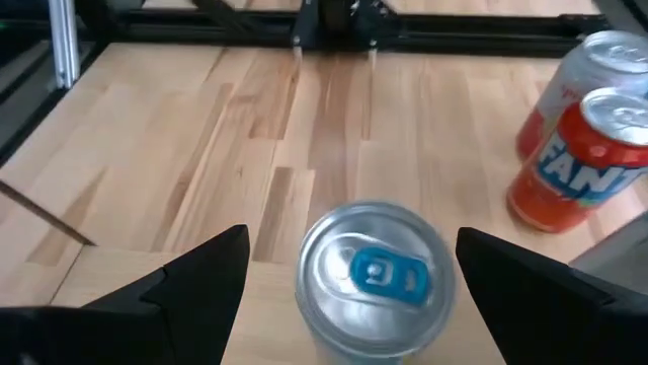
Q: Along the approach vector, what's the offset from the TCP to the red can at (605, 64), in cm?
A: 17.5
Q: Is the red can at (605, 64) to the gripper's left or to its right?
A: right
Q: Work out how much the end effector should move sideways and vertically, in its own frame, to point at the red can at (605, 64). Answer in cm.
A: 20.4 right, 5.3 up
